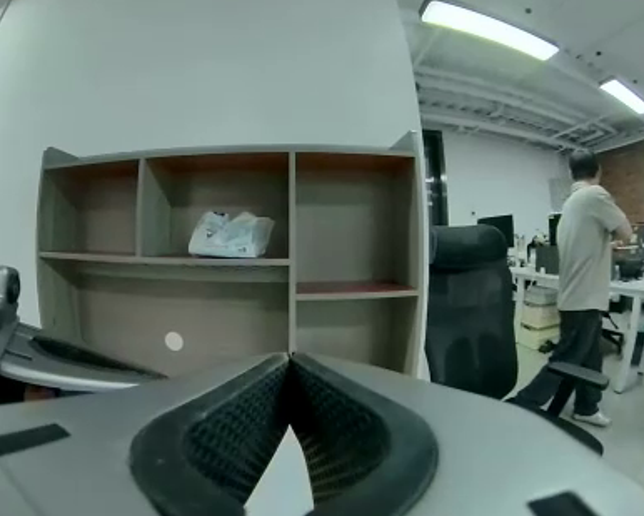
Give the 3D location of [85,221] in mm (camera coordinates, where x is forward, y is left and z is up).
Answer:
(513, 644, 87)

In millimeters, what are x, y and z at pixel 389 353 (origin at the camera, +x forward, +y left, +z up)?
(638, -176, -246)

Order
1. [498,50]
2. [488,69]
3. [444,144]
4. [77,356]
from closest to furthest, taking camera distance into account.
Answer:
[77,356], [498,50], [488,69], [444,144]

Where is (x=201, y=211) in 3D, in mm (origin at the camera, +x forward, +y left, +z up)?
(557, 291, 110)

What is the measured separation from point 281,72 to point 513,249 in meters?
3.04

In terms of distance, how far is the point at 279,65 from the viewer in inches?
21.41

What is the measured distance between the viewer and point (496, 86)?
7.238 ft

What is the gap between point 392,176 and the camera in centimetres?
58.8

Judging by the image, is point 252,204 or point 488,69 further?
point 488,69

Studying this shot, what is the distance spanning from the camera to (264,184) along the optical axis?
57.0cm

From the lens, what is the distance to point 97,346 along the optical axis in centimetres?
54.4

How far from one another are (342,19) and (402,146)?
18.09 inches

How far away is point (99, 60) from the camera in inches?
17.89

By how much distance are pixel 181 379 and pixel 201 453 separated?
0.03 metres

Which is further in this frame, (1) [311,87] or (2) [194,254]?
(1) [311,87]

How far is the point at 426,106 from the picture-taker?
2993 mm

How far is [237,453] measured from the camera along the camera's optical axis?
72mm

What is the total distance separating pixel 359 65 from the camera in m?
0.57

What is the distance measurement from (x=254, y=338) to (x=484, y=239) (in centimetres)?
88.6

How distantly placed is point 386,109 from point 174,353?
84.6 centimetres

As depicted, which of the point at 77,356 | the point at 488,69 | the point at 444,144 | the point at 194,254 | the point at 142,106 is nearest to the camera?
the point at 77,356

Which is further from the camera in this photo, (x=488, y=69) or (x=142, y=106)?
(x=488, y=69)

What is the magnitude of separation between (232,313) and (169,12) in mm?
925
